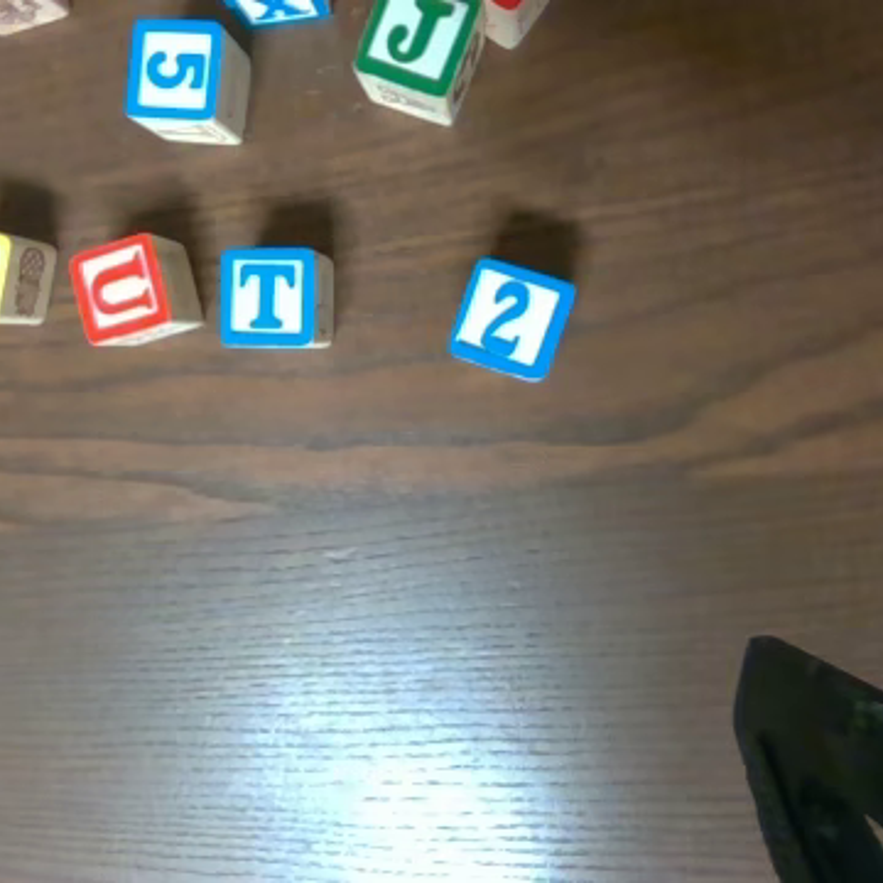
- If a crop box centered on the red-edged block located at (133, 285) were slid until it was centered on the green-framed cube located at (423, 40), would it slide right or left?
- Right.
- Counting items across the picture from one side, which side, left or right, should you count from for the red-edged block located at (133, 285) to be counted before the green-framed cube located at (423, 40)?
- Left.
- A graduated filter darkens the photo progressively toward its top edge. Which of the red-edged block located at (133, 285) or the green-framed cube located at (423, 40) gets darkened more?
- The green-framed cube.
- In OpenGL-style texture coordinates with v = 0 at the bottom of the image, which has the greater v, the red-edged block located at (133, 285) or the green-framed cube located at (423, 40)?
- The green-framed cube.
